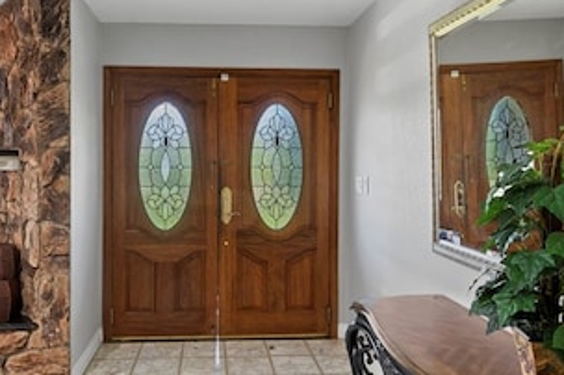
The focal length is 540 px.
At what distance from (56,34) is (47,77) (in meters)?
0.26

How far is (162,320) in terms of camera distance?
4.11m

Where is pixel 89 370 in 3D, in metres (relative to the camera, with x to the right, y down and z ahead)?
(-1.25, 1.18, 3.51)

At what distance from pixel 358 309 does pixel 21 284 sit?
6.90ft

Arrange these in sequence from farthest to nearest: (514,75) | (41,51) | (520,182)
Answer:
(41,51)
(514,75)
(520,182)

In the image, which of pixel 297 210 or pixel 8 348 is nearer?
pixel 8 348

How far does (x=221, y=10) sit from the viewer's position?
3.60m

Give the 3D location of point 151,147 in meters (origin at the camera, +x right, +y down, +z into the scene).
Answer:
(-1.00, -0.31, 4.01)

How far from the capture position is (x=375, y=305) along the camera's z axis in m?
2.27

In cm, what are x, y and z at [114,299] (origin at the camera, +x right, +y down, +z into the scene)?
(-127, 83, 404)

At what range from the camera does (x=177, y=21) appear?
386 cm

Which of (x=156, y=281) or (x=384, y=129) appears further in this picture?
(x=156, y=281)

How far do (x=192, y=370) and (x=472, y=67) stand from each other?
2.55m

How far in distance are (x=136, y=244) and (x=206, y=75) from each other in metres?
1.38

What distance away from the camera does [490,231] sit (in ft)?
6.81

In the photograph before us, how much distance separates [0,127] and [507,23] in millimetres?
2847

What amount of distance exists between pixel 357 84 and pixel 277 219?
118cm

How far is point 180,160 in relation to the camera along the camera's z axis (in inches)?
159

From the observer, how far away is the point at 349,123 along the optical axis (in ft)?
13.4

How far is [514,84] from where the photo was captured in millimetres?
1913

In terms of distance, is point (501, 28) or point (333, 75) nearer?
point (501, 28)

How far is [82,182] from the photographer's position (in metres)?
3.36

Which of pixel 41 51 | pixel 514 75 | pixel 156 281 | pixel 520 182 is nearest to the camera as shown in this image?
pixel 520 182
